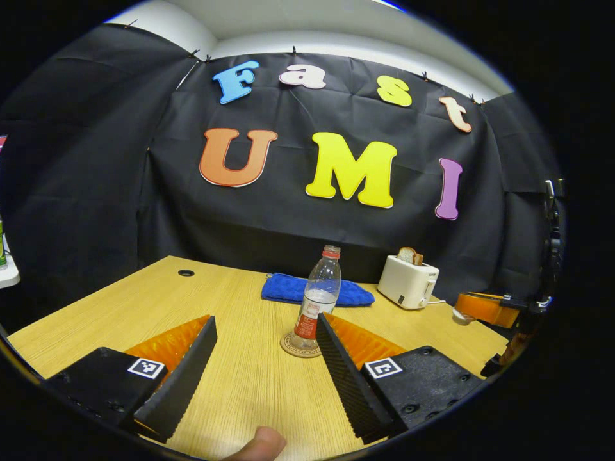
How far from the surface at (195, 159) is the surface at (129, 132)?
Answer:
Roughly 31.8 cm in a straight line.
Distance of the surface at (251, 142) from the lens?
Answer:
65.5 cm from the camera.
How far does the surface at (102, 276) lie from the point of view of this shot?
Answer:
Around 43.1 cm.
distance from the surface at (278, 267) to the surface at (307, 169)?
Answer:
It's about 39.3 cm.
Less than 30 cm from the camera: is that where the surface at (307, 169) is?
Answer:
Nope.
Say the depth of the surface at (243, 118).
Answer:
I'd estimate 65.0 cm.
